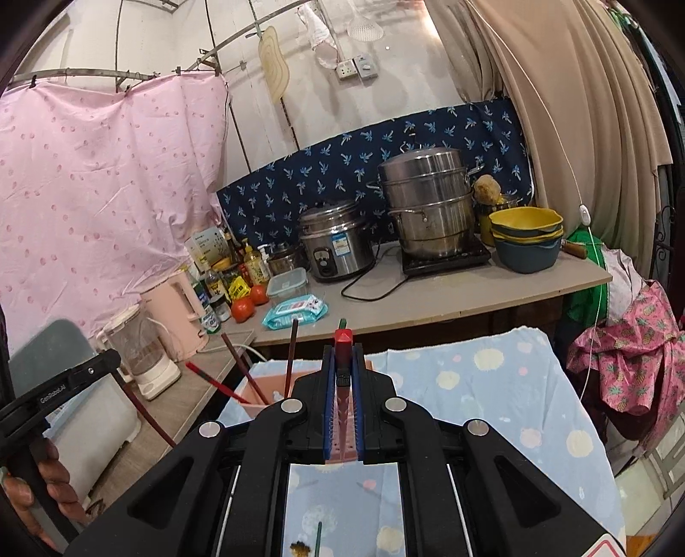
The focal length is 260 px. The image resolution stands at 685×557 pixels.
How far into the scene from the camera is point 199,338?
71.7cm

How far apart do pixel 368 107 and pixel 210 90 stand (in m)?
0.790

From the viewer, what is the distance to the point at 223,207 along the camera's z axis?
1.217 metres

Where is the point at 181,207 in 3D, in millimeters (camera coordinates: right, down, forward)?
(-709, -353, 964)

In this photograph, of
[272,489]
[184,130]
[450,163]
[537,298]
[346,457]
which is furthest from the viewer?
[184,130]

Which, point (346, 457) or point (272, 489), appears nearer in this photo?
point (272, 489)

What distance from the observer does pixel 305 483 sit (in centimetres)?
31.6

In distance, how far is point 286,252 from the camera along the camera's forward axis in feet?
3.734

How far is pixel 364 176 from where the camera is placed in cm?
103.0

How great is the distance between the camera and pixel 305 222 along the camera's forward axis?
0.903 meters

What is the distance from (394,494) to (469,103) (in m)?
1.233

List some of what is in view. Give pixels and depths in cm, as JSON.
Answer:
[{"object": "pink holder", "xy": [268, 387], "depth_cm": 36.5}, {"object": "red chopstick", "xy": [343, 385], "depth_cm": 11.7}]

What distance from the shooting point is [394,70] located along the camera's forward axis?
0.881 m

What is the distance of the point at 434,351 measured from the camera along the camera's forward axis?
51.8 centimetres

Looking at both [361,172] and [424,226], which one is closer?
[424,226]

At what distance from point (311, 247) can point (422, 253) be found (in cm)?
38.0

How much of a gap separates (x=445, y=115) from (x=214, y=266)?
1185mm

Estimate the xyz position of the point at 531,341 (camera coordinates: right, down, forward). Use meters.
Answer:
(0.384, 0.109, 0.439)
